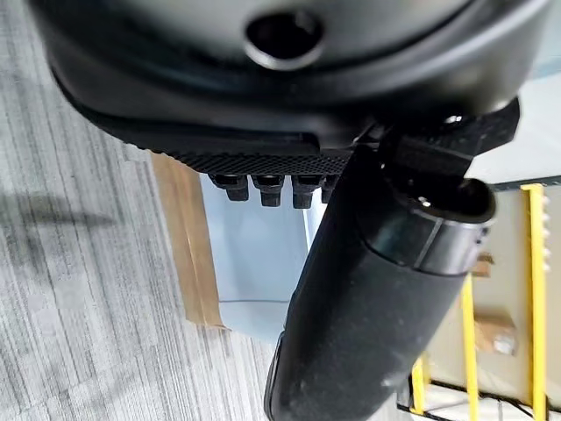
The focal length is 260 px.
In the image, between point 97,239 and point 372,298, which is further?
point 97,239

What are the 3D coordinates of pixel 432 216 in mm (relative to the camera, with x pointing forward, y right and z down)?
(57, 29, -1)

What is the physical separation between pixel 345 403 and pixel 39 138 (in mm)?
698

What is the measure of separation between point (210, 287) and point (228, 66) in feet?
2.12

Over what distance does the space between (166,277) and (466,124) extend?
2.536ft

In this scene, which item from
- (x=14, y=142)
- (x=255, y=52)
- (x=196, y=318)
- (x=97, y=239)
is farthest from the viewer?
(x=196, y=318)

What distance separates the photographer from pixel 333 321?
72 mm

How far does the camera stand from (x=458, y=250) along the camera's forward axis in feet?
0.19

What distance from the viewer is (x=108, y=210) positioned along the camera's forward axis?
1.964ft

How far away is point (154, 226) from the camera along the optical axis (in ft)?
2.25

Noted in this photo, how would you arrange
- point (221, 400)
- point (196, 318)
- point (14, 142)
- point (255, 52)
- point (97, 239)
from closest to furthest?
point (255, 52) → point (14, 142) → point (97, 239) → point (196, 318) → point (221, 400)

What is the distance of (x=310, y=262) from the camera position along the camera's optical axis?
3.07 inches

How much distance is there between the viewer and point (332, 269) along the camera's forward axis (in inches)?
2.75

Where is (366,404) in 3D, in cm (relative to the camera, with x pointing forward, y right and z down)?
(8.0, 2.1, 5.4)

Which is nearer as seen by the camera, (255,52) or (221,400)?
(255,52)

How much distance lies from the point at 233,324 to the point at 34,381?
0.37 metres

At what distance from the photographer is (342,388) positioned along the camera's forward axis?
78 mm

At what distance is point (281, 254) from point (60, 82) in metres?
0.41

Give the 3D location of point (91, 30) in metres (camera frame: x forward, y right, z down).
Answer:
(0.042, -0.033, -0.031)

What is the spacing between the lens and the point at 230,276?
0.57 m

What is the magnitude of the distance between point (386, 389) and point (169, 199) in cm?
71.5

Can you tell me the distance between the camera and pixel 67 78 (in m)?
0.05

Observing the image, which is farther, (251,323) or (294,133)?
(251,323)
